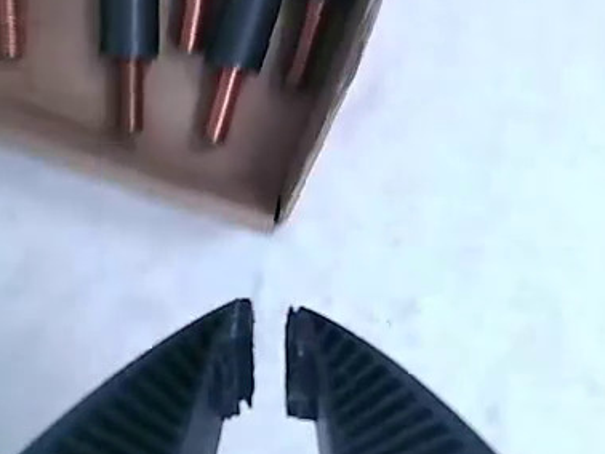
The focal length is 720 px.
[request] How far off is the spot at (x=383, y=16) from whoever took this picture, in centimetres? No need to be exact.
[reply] Around 22 cm.
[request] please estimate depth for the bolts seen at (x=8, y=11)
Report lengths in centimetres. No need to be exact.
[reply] About 21 cm.
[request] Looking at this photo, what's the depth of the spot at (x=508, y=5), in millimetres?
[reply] It's roughly 222 mm from the lens.
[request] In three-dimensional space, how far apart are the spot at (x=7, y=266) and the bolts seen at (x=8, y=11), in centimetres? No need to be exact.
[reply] Roughly 8 cm in a straight line.
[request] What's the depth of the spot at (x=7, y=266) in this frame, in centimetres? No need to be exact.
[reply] Approximately 24 cm.
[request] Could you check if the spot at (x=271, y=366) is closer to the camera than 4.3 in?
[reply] no
